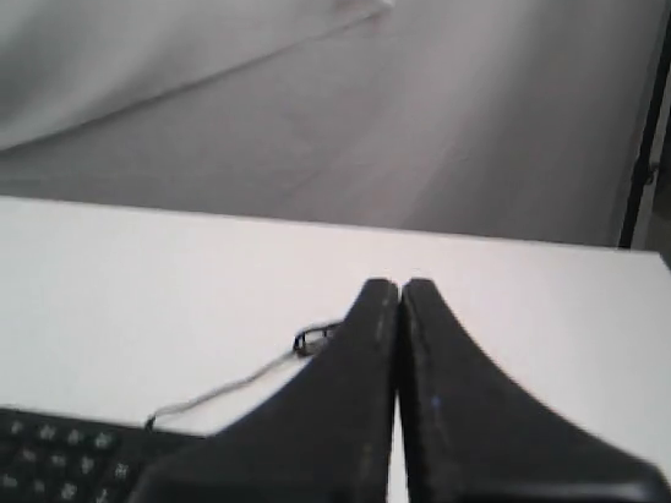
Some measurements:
The keyboard near (55, 459) has a depth from the camera of 39.2 centimetres.
For alignment with the keyboard near (55, 459), the direction of travel is left.
